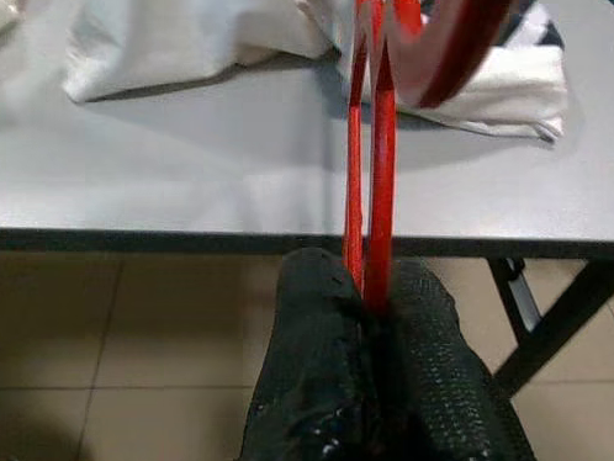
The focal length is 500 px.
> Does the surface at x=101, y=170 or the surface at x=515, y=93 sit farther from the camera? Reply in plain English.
Checking the surface at x=101, y=170 against the surface at x=515, y=93, the farther from the camera turns out to be the surface at x=515, y=93.
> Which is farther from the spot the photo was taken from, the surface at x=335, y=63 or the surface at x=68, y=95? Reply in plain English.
Of the surface at x=335, y=63 and the surface at x=68, y=95, the camera is farther from the surface at x=335, y=63.
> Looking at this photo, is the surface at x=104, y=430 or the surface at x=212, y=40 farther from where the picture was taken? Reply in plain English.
Of the pair the surface at x=104, y=430 and the surface at x=212, y=40, the one farther out is the surface at x=104, y=430.
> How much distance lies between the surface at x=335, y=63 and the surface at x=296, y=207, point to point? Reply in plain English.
The actual distance between the surface at x=335, y=63 and the surface at x=296, y=207 is close to 131mm.
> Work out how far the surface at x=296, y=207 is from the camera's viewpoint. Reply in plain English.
The surface at x=296, y=207 has a depth from the camera of 257mm.
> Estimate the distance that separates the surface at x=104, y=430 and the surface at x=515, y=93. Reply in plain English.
The real-world distance between the surface at x=104, y=430 and the surface at x=515, y=93 is approximately 854mm.
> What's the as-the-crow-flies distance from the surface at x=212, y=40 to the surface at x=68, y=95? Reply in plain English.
The surface at x=68, y=95 lies at a distance from the surface at x=212, y=40 of about 88mm.
